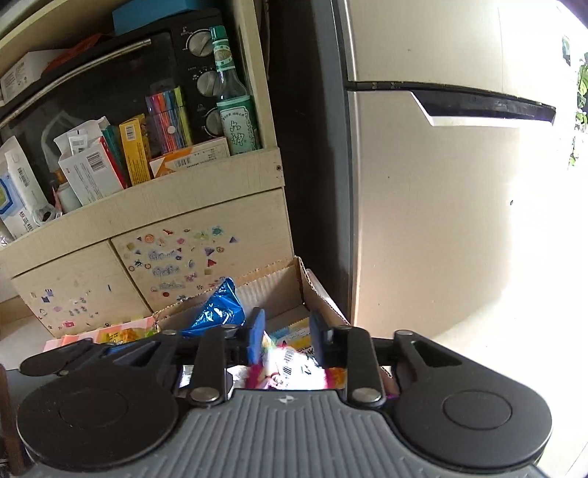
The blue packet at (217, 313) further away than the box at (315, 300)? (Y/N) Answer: N
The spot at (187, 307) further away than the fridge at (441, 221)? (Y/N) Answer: N
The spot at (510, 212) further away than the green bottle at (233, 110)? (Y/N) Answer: Y
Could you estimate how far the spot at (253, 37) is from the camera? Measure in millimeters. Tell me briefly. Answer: From where the picture was taken, the spot at (253, 37) is about 259 millimeters away.
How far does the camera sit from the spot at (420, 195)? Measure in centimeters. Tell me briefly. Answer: The range from the camera to the spot at (420, 195) is 31.3 centimeters.
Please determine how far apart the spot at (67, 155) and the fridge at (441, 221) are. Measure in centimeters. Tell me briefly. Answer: Measured in 3D, the distance from the spot at (67, 155) to the fridge at (441, 221) is 52.3 centimeters.
